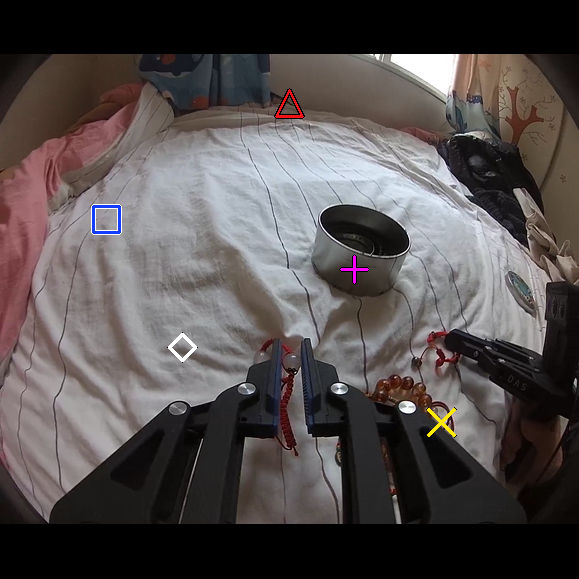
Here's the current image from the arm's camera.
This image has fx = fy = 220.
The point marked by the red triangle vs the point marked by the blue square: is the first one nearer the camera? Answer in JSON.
{"answer": false}
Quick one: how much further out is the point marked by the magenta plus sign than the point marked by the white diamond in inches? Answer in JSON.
{"answer_in": 2.0}
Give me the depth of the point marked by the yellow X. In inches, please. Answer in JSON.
{"answer_in": 5.0}
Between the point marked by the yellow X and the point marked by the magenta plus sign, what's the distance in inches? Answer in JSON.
{"answer_in": 6.1}
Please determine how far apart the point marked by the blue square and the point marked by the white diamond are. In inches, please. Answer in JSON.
{"answer_in": 7.8}
